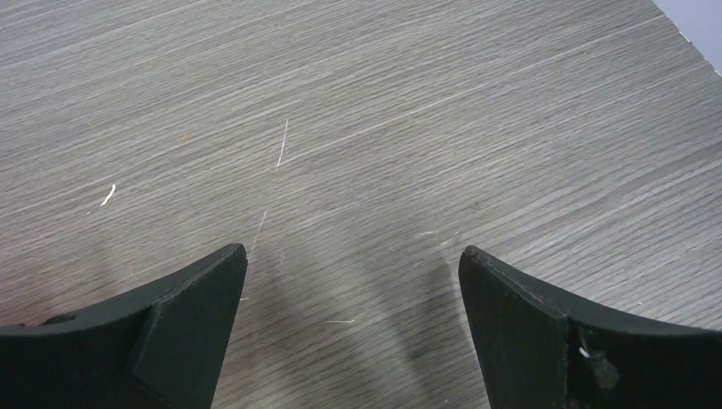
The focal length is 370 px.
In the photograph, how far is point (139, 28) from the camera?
22.3 centimetres

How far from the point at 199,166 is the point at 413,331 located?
0.133m

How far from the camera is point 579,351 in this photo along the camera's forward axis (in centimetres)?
7.0

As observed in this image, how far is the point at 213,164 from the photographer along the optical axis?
19.0 cm

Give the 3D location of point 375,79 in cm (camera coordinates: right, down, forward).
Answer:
(1.0, -7.2, 20.5)

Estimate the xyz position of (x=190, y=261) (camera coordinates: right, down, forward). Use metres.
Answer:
(-0.078, 0.025, 0.173)

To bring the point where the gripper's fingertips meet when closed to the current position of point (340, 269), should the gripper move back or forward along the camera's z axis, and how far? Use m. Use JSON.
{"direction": "forward", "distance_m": 0.021}

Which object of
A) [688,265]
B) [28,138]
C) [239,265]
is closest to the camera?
[239,265]

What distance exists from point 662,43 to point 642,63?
0.065 feet

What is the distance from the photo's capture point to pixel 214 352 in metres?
0.119

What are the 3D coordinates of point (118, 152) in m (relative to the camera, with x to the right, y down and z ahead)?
(-0.126, -0.030, 0.194)

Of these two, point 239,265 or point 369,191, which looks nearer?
point 239,265

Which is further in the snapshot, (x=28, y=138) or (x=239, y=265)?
(x=28, y=138)

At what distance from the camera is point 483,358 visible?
0.123 metres

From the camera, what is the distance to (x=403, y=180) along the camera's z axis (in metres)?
0.184

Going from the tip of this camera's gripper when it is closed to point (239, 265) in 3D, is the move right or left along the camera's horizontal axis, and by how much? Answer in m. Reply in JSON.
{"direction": "left", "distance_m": 0.043}

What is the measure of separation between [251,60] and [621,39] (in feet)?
0.702

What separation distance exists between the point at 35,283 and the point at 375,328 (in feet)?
0.529

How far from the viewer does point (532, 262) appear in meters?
0.169

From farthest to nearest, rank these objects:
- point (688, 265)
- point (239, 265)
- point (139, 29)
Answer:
1. point (139, 29)
2. point (688, 265)
3. point (239, 265)

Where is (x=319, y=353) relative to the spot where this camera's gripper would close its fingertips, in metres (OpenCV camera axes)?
(-0.013, 0.044, 0.009)

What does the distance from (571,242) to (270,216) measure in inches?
5.65

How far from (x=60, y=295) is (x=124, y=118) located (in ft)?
0.314

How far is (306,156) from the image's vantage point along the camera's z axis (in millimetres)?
190

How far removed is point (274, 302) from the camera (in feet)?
0.545

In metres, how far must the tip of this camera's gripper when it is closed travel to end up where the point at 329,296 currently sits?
0.029

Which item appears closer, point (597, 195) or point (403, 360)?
point (403, 360)
